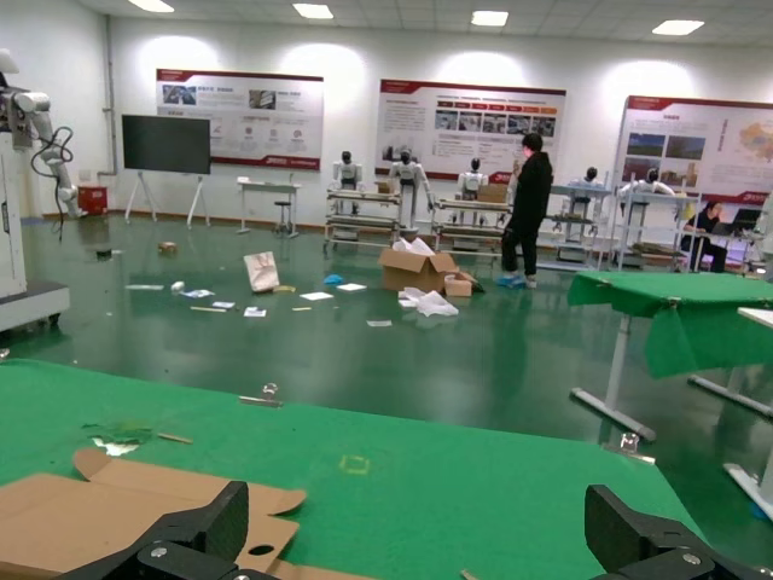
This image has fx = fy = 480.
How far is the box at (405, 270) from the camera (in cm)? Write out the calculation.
Physical span ≈ 58.5 cm
Opposite edges: (382, 269), (446, 273)
Span in the image = √((446 − 382)² + (273 − 269)²) = 64 px
Depth = focal length × physical span / span in the image = 480 × 58.5 / 64 = 438.8 cm
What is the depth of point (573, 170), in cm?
602.9
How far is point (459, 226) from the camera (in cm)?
588.7
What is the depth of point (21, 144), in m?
2.679
